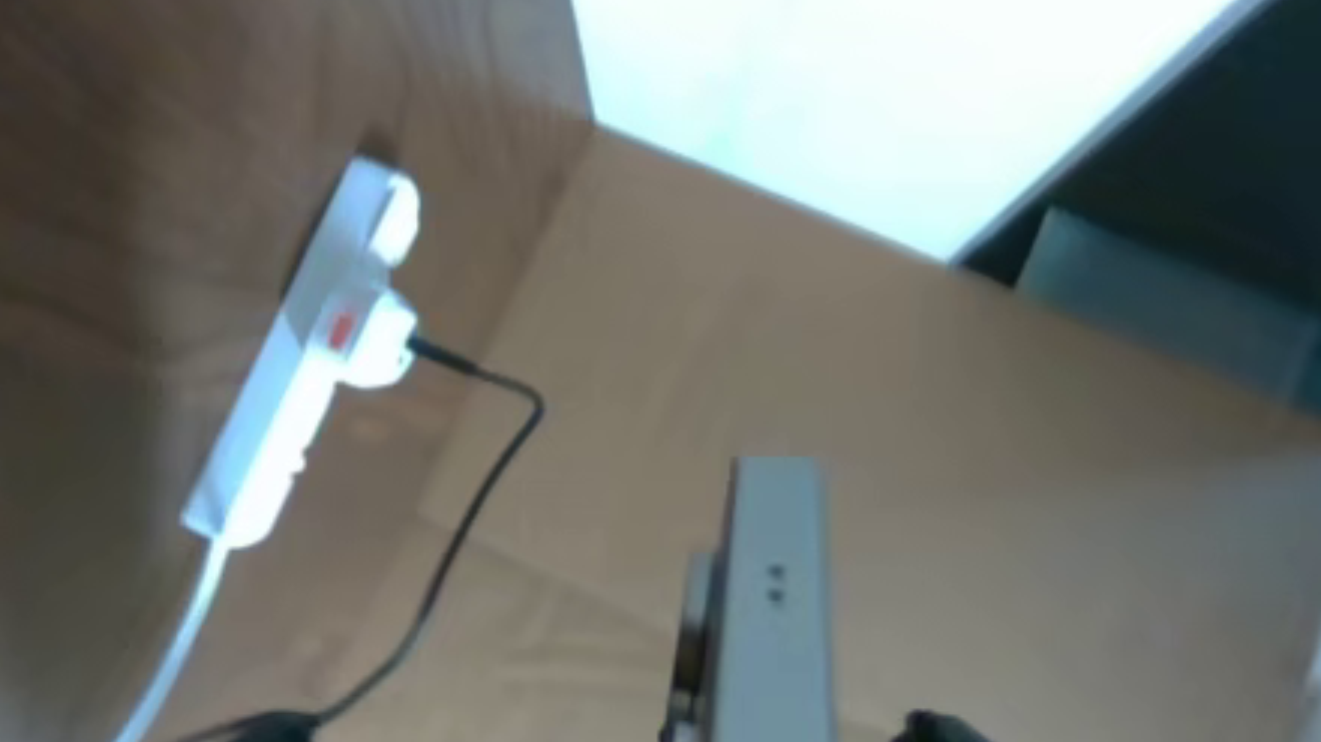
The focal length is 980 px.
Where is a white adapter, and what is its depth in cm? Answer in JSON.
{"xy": [346, 319], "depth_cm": 46.9}
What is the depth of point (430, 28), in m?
0.520
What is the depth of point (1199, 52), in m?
0.474
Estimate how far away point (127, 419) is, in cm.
40.3
